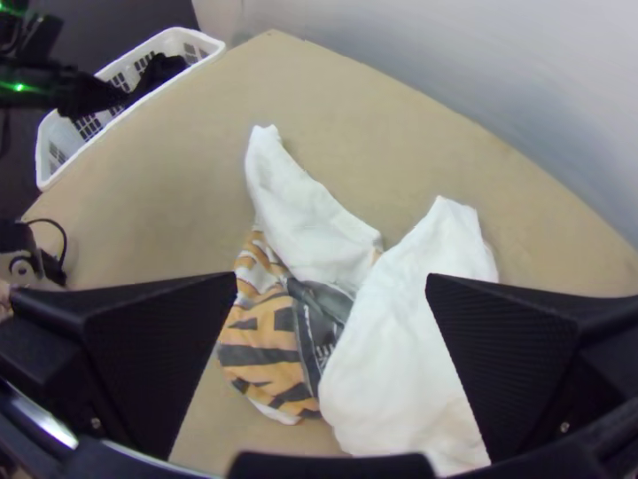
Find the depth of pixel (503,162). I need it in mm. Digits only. 387
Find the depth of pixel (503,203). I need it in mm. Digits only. 357
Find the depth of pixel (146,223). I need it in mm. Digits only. 386
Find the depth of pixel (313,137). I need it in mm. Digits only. 431
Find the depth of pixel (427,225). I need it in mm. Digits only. 282
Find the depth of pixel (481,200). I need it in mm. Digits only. 362
